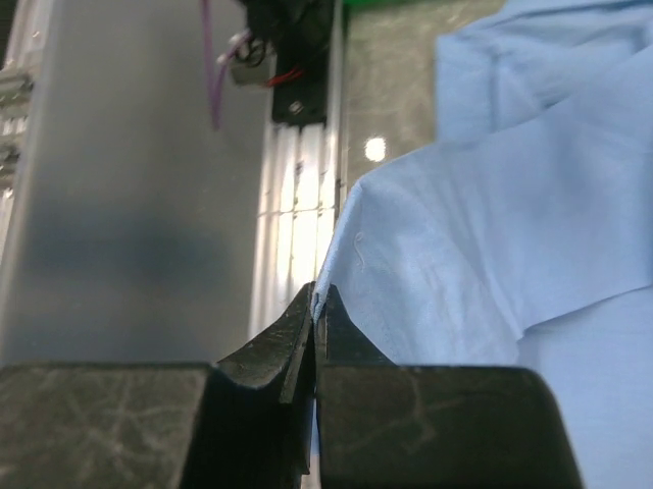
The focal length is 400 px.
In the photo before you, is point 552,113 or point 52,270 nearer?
point 552,113

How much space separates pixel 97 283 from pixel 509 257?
0.49 m

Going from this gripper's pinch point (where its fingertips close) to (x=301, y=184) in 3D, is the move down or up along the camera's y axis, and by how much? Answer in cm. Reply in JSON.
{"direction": "up", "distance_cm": 8.3}

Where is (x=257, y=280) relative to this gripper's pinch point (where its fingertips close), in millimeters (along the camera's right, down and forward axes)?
(-80, 24, 294)

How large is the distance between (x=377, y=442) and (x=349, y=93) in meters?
0.47

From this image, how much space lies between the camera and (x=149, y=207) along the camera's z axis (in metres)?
0.51

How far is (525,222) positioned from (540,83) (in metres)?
0.15

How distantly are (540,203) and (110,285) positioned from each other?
50.0cm

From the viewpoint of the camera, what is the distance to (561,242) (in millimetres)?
353

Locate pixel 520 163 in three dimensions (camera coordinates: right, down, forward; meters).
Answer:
(0.174, -0.074, 0.372)

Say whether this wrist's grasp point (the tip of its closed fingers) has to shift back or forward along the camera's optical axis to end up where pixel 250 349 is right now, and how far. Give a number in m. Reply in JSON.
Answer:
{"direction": "back", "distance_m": 0.064}

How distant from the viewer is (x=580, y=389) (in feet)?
1.08

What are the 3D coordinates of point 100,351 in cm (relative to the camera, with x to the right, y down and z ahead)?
(-28.8, 13.5, 48.8)

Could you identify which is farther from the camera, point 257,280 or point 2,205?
point 2,205

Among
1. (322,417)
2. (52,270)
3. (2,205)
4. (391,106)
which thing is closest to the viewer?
(322,417)

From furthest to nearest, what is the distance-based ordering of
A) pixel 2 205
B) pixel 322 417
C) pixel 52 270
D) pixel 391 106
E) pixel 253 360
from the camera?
pixel 2 205 > pixel 52 270 > pixel 391 106 > pixel 253 360 > pixel 322 417

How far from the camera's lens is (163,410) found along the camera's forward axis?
3.1 cm

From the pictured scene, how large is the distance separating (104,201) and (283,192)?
262 mm

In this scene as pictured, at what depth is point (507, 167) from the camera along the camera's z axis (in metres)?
0.37

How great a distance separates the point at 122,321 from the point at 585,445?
1.629ft

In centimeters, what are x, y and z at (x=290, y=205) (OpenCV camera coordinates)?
(-5.0, -4.2, 45.1)

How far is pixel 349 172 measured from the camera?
440mm

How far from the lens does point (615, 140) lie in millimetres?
365

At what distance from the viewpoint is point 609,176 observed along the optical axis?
360 mm

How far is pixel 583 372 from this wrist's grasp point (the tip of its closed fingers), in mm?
295

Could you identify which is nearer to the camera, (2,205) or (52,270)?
(52,270)

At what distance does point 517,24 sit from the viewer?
0.41 metres
